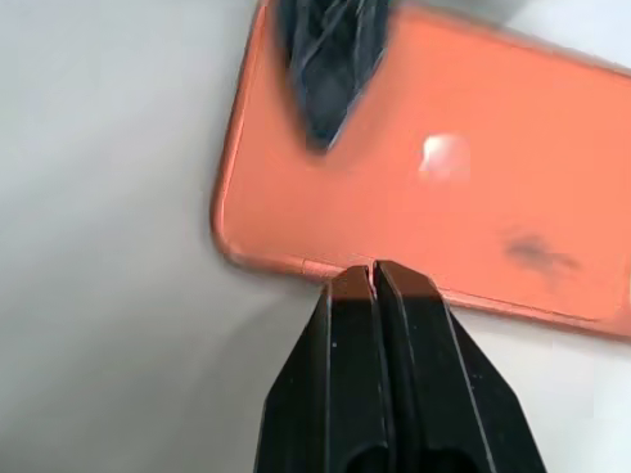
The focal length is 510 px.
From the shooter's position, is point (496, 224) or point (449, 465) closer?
point (449, 465)

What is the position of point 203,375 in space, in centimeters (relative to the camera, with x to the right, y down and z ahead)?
(-2.5, 3.2, 11.6)

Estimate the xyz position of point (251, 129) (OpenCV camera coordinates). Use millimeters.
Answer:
(-15, -25, 121)

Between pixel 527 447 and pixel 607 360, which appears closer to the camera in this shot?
pixel 527 447

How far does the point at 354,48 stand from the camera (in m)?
0.12

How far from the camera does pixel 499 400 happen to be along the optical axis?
0.201 ft

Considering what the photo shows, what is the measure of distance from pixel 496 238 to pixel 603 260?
3.2 cm

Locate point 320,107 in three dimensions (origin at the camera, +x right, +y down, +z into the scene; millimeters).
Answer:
(1, -30, 119)

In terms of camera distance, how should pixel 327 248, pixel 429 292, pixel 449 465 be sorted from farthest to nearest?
pixel 327 248 > pixel 429 292 > pixel 449 465

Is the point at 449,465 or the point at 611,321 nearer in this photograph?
the point at 449,465

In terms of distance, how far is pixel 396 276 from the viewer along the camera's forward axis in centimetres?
8.1

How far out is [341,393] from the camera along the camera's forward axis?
6.1cm

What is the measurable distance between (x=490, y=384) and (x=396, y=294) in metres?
0.02

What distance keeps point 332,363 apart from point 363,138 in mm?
71

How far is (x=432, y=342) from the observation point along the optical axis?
2.62 inches

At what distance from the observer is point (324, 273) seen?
119mm

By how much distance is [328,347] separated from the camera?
67 millimetres

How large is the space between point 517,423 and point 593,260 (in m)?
0.09

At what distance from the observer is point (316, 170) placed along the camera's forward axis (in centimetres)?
12.1

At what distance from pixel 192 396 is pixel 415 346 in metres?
0.07

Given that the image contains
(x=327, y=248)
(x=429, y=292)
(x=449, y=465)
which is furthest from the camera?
(x=327, y=248)

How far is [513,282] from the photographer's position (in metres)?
0.13
